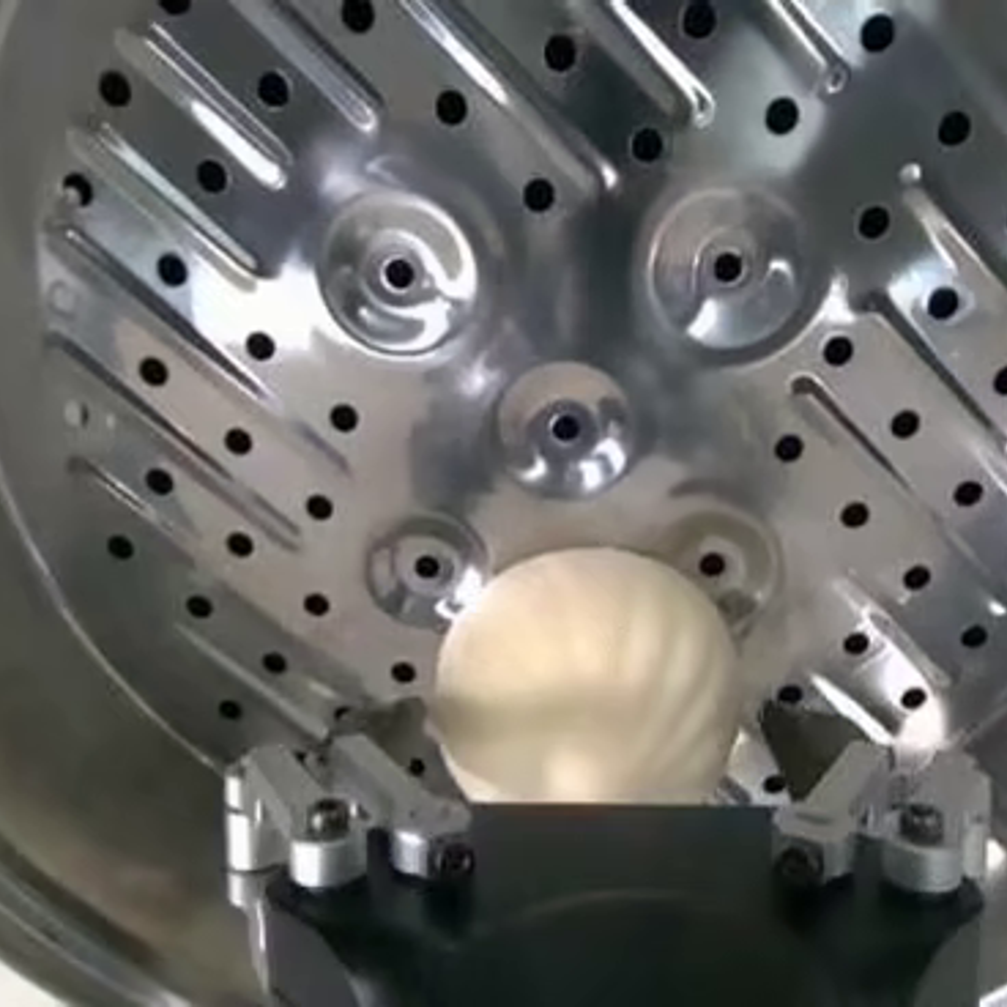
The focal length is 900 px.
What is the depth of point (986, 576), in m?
0.225
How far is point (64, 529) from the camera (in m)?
0.228
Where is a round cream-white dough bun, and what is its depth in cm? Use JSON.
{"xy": [584, 677], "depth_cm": 22.4}
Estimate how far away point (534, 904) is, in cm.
14.1
